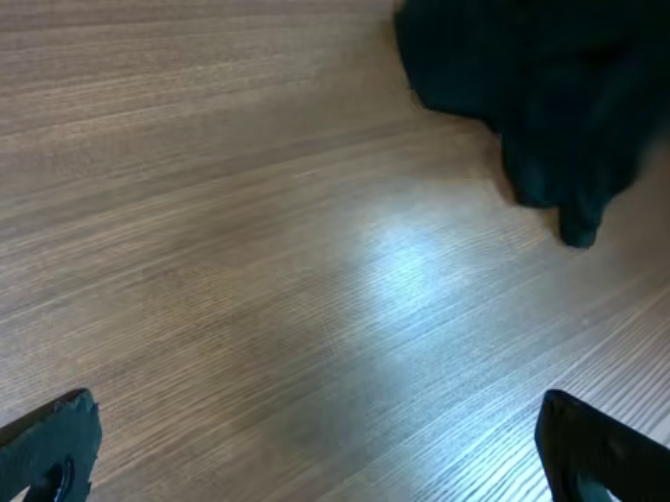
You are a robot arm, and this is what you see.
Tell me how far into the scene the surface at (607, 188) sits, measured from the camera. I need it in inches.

About 19.0 in

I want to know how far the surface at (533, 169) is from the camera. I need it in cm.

About 46.1 cm

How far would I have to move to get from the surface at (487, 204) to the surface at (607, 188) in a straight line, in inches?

About 5.7 in

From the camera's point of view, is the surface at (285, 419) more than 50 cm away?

Nope

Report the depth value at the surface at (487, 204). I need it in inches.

About 17.6 in

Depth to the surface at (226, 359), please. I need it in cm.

About 30.1 cm

